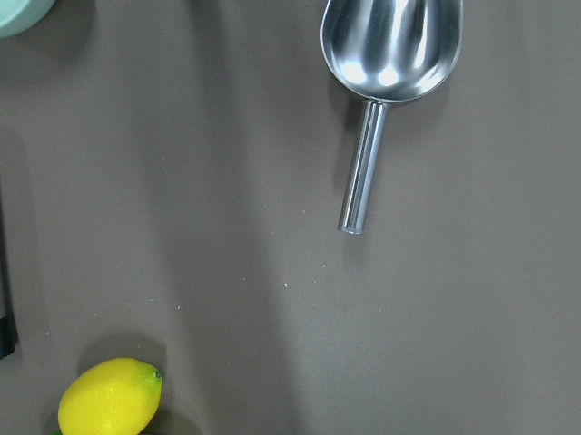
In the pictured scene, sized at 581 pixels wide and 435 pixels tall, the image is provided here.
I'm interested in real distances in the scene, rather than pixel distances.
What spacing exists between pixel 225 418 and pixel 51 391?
0.548 feet

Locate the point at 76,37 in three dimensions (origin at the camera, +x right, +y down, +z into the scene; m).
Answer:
(-0.182, -0.152, 0.354)

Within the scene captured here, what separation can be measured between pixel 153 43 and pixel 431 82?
227 millimetres

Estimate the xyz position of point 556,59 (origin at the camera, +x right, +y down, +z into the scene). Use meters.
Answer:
(0.211, -0.125, 0.333)

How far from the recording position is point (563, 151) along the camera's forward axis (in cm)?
34.1

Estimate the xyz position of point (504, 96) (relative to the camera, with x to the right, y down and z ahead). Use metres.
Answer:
(0.172, -0.097, 0.339)

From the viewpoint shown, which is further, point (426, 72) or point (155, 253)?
point (155, 253)

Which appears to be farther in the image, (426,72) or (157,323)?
(157,323)

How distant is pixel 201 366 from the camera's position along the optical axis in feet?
1.255

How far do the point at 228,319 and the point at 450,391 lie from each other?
8.15 inches

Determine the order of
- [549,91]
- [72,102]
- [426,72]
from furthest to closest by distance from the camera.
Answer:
[72,102]
[549,91]
[426,72]

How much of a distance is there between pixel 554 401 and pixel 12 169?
52.0cm

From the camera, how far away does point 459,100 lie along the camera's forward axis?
341 millimetres

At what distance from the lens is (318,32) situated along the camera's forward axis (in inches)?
13.47

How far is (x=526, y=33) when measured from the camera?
332mm

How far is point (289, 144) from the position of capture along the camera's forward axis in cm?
35.4

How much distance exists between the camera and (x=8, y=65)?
0.361 m

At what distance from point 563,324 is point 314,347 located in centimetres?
21.4

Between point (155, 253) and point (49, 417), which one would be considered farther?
point (49, 417)

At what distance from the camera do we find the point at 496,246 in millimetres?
354

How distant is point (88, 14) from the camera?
1.154 ft

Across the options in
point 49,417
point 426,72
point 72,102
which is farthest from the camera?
point 49,417

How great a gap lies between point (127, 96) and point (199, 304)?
0.191m
